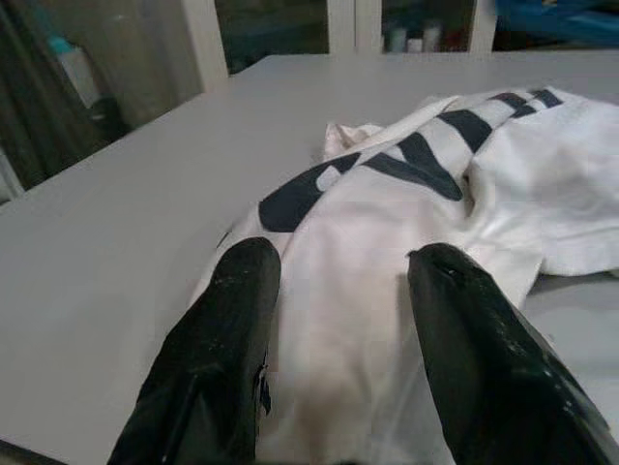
3D dist the spot at 569,170 to the spot at 17,118: 119.0 cm
the spot at 510,281 z-depth: 15.1 cm
more remote of the spot at 182,15 and the spot at 569,170: the spot at 182,15
sensor-to-spot at 24,45 distance: 92.1 cm
